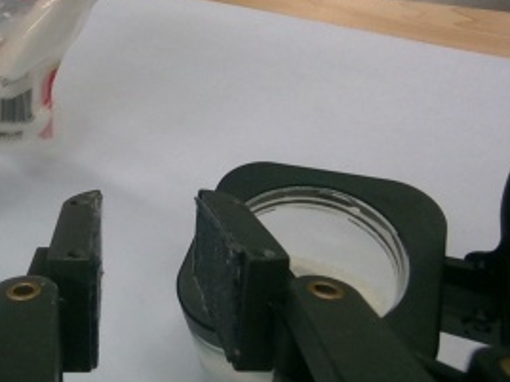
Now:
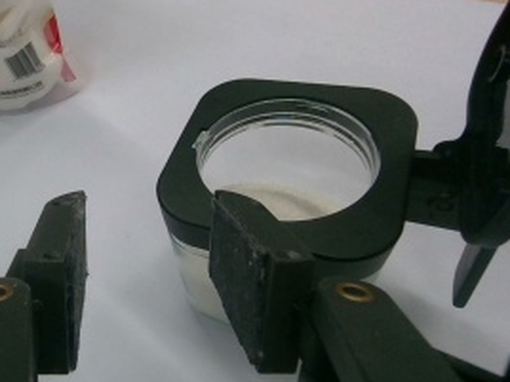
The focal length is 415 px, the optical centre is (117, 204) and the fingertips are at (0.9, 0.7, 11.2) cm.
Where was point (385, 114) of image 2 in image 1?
[413, 214]
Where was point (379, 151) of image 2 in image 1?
[408, 254]
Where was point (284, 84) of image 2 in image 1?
[308, 171]
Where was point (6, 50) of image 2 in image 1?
[6, 89]
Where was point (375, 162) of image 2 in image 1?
[404, 268]
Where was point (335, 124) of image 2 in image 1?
[363, 218]
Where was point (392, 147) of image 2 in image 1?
[422, 251]
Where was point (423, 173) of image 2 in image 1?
[455, 282]
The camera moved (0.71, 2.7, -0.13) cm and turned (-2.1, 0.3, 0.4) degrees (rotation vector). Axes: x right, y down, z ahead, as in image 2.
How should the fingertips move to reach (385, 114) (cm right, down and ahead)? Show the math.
In image 1: (413, 214)
Lens distortion: small
Without the rotation = (413, 214) rotated by (2.1, -0.3, -0.4) degrees = (410, 197)
Parallax in y = 197 - 114 = 83 px
Pixels from centre = 197 - 204 = -7 px
Depth = (focal length * move down - pixels from centre * move ahead) / parallax = (415 * 2.7 - (-7) * (-0.13)) / 83 = (1120.5 - 0.91) / 83 = 1119.59 / 83 = 13.5 cm
Right of the camera = (x - centre x) * depth / focal length = (385 - 117) * 13.5 / 415 = 8.7 cm
Down from the camera = (y - centre y) * depth / focal length = (114 - 204) * 13.5 / 415 = -2.9 cm
Offset = (right, down, depth) - fingertips = (8.7, -2.9, 13.5) - (0.9, 0.7, 11.2) = (7.8, -3.6, 2.3) cm
Would closing now pinch that exact spot? no
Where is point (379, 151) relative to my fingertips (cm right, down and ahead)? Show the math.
In image 1: (408, 254)
Lens distortion: small
Without the rotation = (408, 254) rotated by (2.1, -0.3, -0.4) degrees = (404, 236)
Parallax in y = 236 - 151 = 85 px
Pixels from centre = 236 - 204 = 32 px
Depth = (focal length * move down - pixels from centre * move ahead) / parallax = (415 * 2.7 - 32 * (-0.13)) / 85 = (1120.5 - (-4.16)) / 85 = 1124.66 / 85 = 13.2 cm
Right of the camera = (x - centre x) * depth / focal length = (379 - 117) * 13.2 / 415 = 8.3 cm
Down from the camera = (y - centre y) * depth / focal length = (151 - 204) * 13.2 / 415 = -1.7 cm
Offset = (right, down, depth) - fingertips = (8.3, -1.7, 13.2) - (0.9, 0.7, 11.2) = (7.4, -2.4, 2.0) cm
Would closing now pinch that exact spot? no
